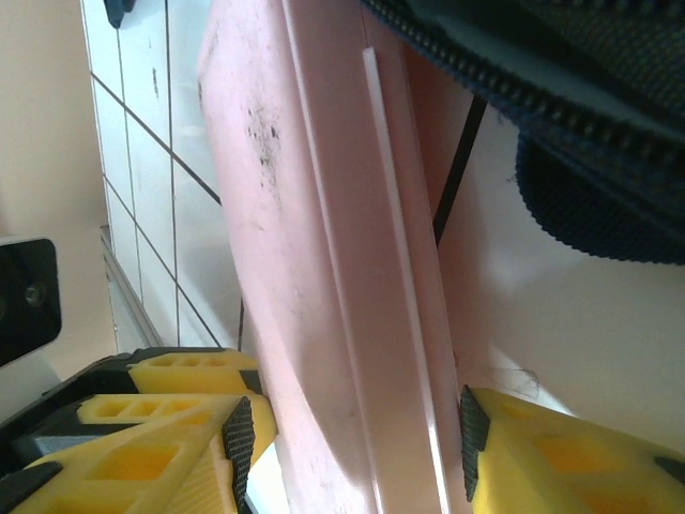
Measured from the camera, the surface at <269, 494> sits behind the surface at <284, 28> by 7 in.
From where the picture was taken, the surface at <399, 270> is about 4 in away.
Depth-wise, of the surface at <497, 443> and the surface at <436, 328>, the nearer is the surface at <497, 443>.
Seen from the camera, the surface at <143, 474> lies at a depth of 3 in.
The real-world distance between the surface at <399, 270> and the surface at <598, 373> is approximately 2 in.
